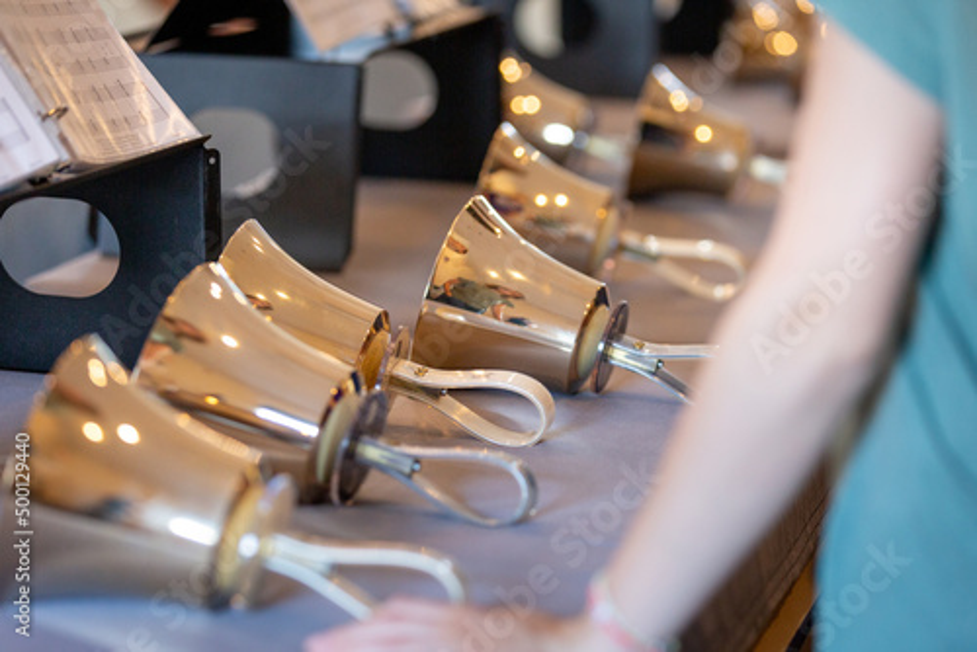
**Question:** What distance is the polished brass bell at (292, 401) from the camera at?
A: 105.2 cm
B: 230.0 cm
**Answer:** A

